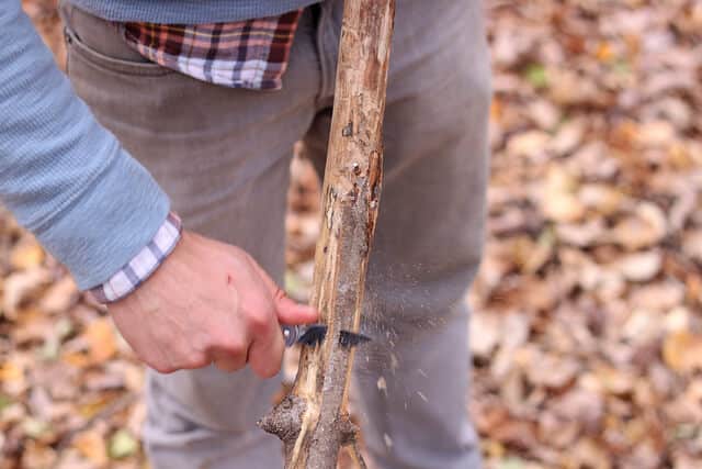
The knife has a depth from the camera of 92 cm.
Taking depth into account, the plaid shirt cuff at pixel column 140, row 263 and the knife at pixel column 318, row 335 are 14 cm apart.
